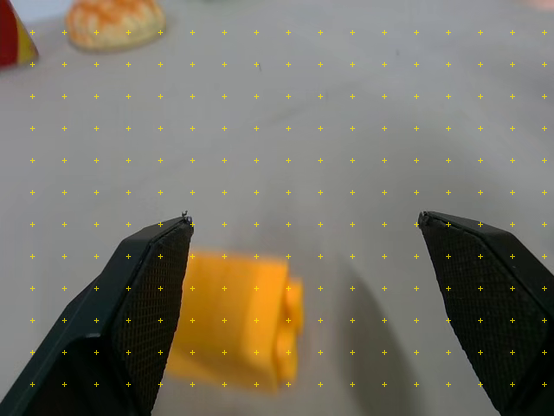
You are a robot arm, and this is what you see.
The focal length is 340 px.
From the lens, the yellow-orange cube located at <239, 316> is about 10.3cm away.
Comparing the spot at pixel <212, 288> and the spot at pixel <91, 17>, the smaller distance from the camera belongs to the spot at pixel <212, 288>.
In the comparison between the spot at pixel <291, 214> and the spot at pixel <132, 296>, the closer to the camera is the spot at pixel <132, 296>.
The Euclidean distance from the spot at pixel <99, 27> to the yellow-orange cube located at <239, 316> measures 34.8cm.
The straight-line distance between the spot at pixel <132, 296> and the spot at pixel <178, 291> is 2.5cm.
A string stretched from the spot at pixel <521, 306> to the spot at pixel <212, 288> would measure 8.2cm.
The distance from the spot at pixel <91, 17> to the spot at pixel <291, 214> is 30.5cm.
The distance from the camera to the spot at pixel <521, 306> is 6.1cm.
